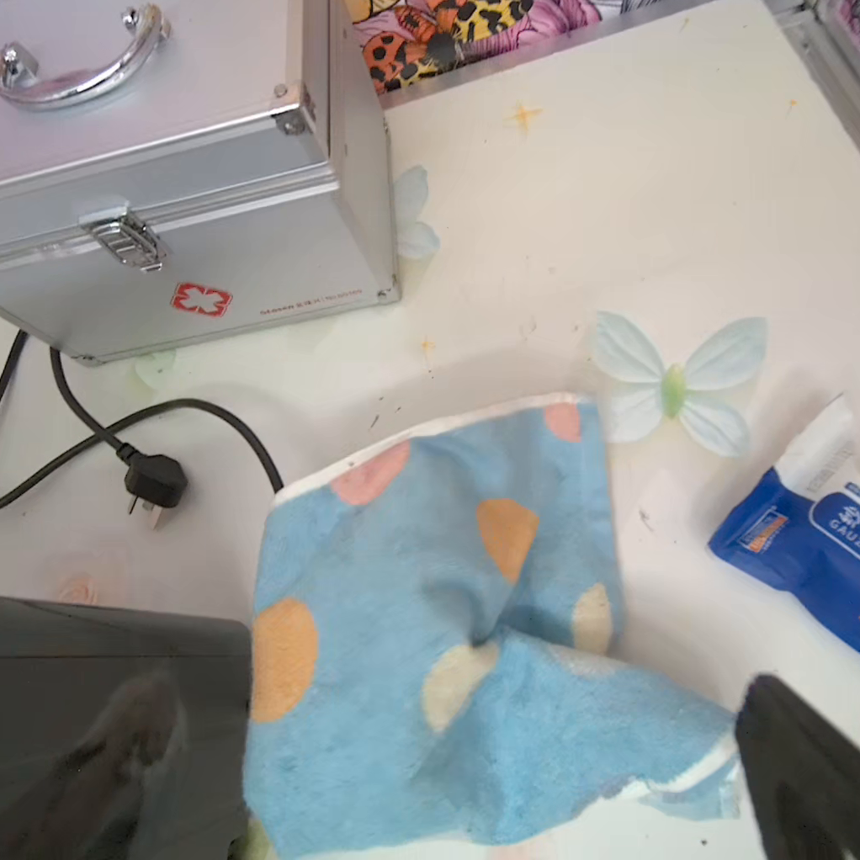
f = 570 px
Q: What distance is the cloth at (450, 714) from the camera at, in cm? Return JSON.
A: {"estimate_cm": 23.6}
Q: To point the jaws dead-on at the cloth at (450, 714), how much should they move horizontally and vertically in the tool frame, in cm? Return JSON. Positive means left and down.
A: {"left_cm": 0.6, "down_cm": 13.4}
